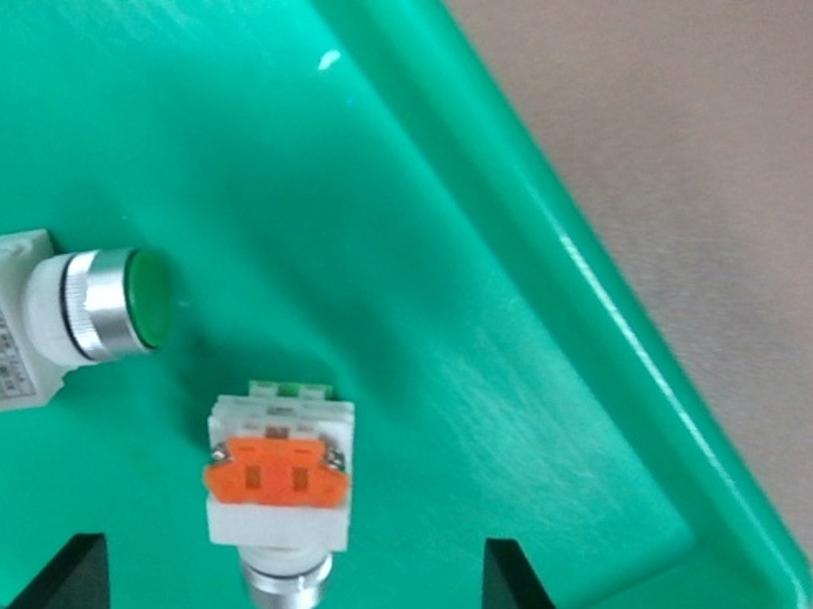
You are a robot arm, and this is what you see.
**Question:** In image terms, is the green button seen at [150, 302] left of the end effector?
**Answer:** yes

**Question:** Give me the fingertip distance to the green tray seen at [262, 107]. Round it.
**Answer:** Distance is 0.12 meters.

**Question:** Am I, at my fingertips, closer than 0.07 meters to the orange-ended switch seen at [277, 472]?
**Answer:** yes

